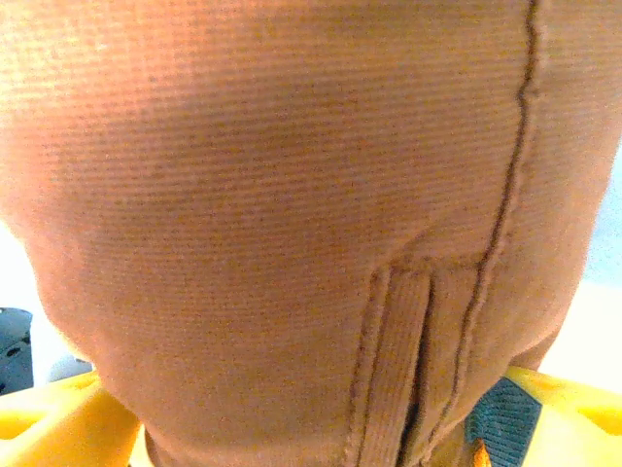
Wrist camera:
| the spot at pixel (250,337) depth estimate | 6 centimetres |
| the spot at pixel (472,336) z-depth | 7 centimetres |
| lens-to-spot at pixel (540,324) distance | 7 centimetres |
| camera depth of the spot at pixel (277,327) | 6 centimetres |
